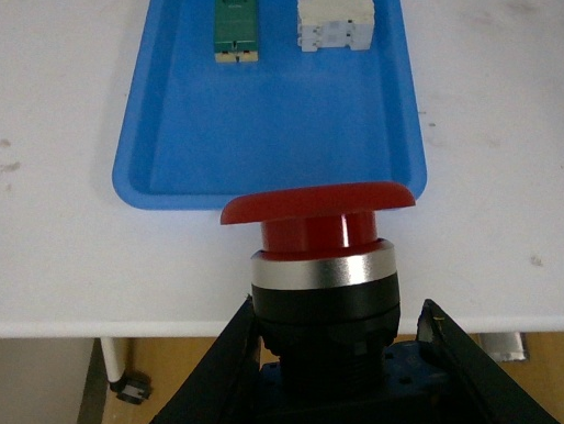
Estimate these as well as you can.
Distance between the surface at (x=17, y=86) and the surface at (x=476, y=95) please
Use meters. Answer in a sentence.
Going straight from the surface at (x=17, y=86) to the surface at (x=476, y=95) covers 0.473 m.
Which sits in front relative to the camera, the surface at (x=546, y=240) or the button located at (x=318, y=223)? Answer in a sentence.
Checking the surface at (x=546, y=240) against the button located at (x=318, y=223), the one with less depth is the button located at (x=318, y=223).
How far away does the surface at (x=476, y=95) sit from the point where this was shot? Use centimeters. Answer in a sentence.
The distance between the lens and the surface at (x=476, y=95) is 44.0 cm.
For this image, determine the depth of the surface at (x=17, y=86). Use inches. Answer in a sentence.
The surface at (x=17, y=86) appears at a camera distance of 17.9 in.
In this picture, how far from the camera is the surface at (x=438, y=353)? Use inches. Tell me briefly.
The surface at (x=438, y=353) is at a depth of 3.2 in.
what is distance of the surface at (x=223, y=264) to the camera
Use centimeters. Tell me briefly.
The depth of the surface at (x=223, y=264) is 36.8 cm.
